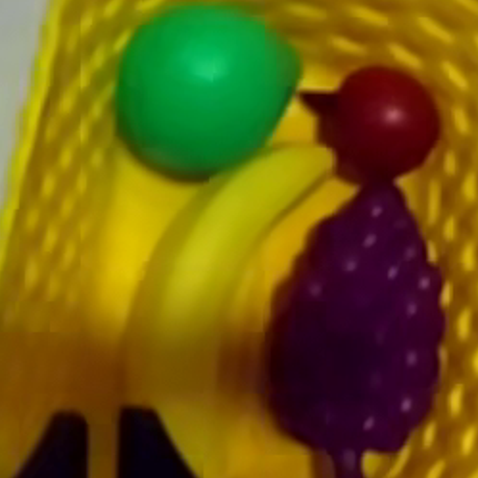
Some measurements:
Q1. Where in the image do you see the small red fruit, and how far from the camera (in cm)? It may not be in the frame, in which case answer "n/a".
A1. x=381, y=119, 26.2 centimetres

Q2. Do you know how wide the green pear near x=200, y=91 is? Reply in plain English. It may not be in the frame, in which case answer "n/a".
A2. roughly 5.9 centimetres

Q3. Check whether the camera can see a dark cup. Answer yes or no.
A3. No

Q4. Give the pixel coordinates of the banana. It may not be in the frame, in which case answer "n/a".
A4. x=208, y=277

